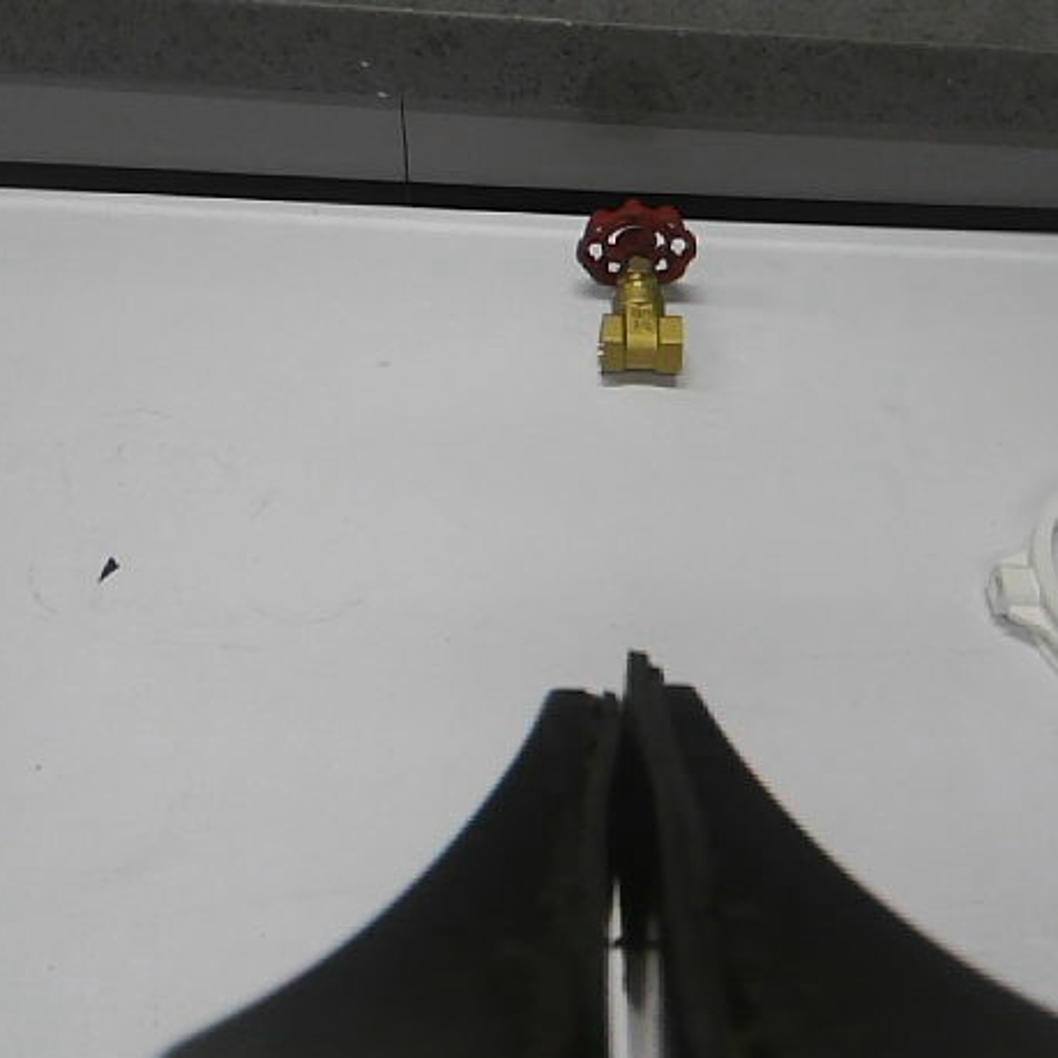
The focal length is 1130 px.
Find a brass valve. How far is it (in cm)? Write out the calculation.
Pixel: (639, 247)
Opposite edges: (632, 371), (639, 200)
Apparent size = √((639 - 632)² + (371 - 200)²) = 171 px
True size ≈ 7.3 cm
Distance from the camera = focal length · true size / apparent size = 1130 · 7.3 / 171 = 48.2 cm
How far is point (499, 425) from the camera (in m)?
0.452
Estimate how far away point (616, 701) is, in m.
0.124
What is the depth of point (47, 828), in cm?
32.5
